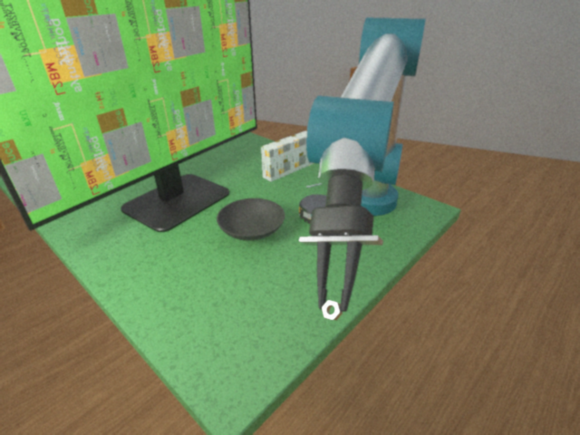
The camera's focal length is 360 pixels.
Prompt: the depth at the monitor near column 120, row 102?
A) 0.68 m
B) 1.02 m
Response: A) 0.68 m

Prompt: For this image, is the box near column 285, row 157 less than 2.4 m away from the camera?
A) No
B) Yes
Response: B) Yes

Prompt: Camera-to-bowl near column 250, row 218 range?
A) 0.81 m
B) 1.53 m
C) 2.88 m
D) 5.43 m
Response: A) 0.81 m

